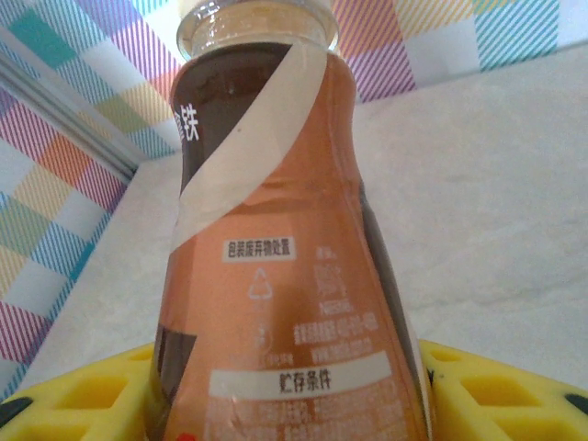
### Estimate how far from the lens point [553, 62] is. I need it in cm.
around 44.8 cm

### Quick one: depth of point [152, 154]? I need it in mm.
around 838 mm

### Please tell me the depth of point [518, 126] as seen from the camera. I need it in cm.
around 42.2 cm

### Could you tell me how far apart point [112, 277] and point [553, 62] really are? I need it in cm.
around 74.8 cm

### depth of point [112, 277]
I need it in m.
around 0.655 m

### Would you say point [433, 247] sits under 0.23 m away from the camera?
nope

